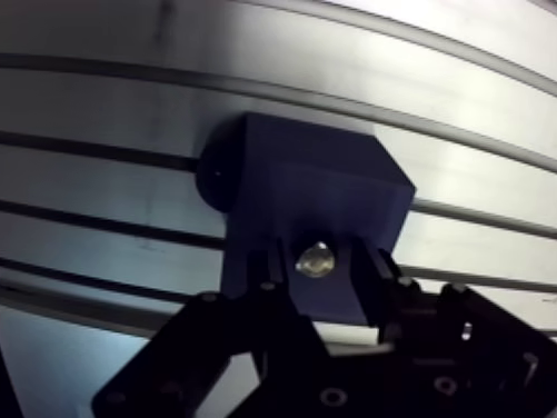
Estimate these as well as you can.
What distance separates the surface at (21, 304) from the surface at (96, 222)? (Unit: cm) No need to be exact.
Approximately 10 centimetres
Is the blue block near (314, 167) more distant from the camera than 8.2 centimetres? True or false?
True
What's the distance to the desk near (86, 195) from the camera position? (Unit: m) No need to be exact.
Approximately 0.25 metres
